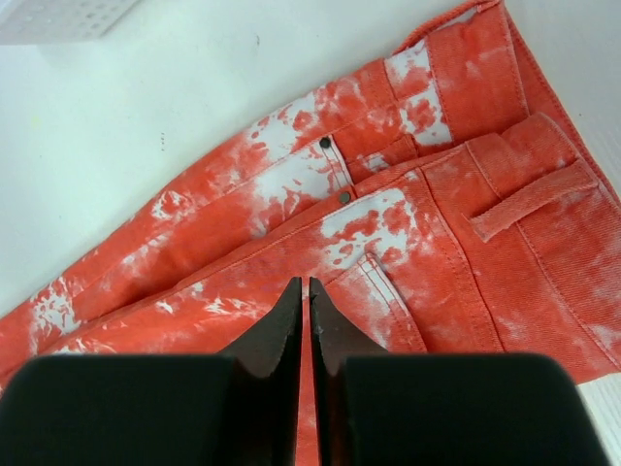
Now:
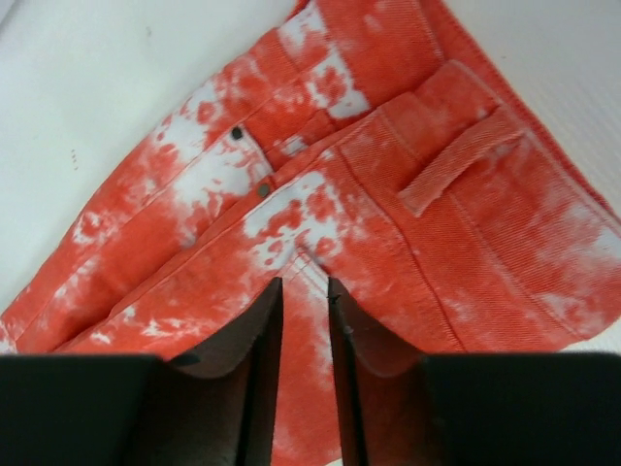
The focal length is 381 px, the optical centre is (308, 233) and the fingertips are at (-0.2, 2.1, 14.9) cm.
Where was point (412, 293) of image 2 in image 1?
[467, 308]
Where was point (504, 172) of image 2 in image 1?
[573, 215]
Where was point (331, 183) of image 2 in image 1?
[410, 201]
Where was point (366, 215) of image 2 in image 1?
[436, 233]
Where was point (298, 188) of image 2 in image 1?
[378, 201]
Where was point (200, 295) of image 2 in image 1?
[268, 282]
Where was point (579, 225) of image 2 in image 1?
out of view
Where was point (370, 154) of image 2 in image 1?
[452, 181]
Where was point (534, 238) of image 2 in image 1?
[593, 276]
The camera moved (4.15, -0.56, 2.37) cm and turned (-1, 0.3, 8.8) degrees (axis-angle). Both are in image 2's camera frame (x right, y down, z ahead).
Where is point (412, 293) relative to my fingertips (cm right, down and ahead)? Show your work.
In image 1: (467, 308)
Lens distortion: small
Corrected for the turn = (467, 308) rotated by (1, -0.3, -8.8) degrees = (473, 276)
Shift in x = 473 - 412 = 61 px
Pixels from centre = 473 - 308 = 165 px
Depth = (focal length * move right - pixels from centre * move ahead) / shift = (381 * 4.15 - 165 * 2.37) / 61 = (1581.15 - 391.05) / 61 = 1190.1 / 61 = 19.5 cm
Right of the camera = (x - centre x) * depth / focal length = (412 - 308) * 19.5 / 381 = 5.3 cm
Down from the camera = (y - centre y) * depth / focal length = (293 - 233) * 19.5 / 381 = 3.1 cm
Offset = (right, down, depth) - fingertips = (5.3, 3.1, 19.5) - (-0.2, 2.1, 14.9) = (5.5, 1.0, 4.6) cm
Between the fingers? no
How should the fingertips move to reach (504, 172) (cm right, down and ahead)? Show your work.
In image 1: (573, 215)
Lens distortion: small
Corrected for the turn = (573, 215) rotated by (1, -0.3, -8.8) degrees = (564, 168)
Shift in x = 564 - 504 = 60 px
Pixels from centre = 564 - 308 = 256 px
Depth = (focal length * move right - pixels from centre * move ahead) / shift = (381 * 4.15 - 256 * 2.37) / 60 = (1581.15 - 606.72) / 60 = 974.43 / 60 = 16.2 cm
Right of the camera = (x - centre x) * depth / focal length = (504 - 308) * 16.2 / 381 = 8.3 cm
Down from the camera = (y - centre y) * depth / focal length = (172 - 233) * 16.2 / 381 = -2.6 cm
Offset = (right, down, depth) - fingertips = (8.3, -2.6, 16.2) - (-0.2, 2.1, 14.9) = (8.5, -4.7, 1.3) cm
Between the fingers? no
